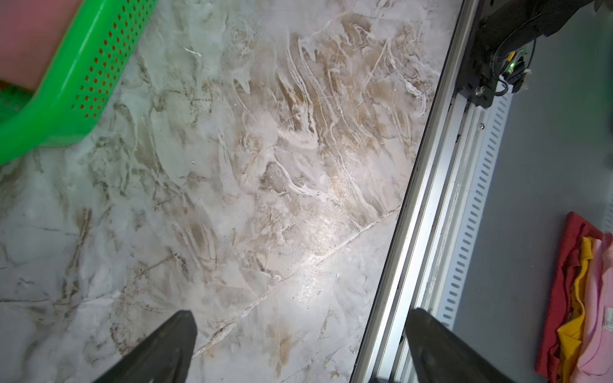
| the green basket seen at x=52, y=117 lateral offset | Left 184 millimetres. |
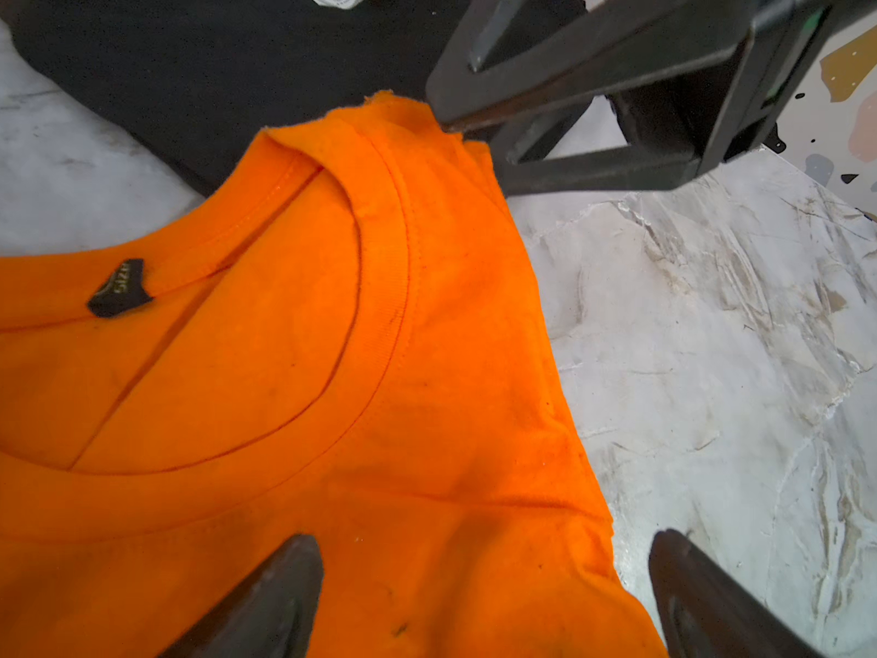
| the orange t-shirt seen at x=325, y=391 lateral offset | Left 54 millimetres. |
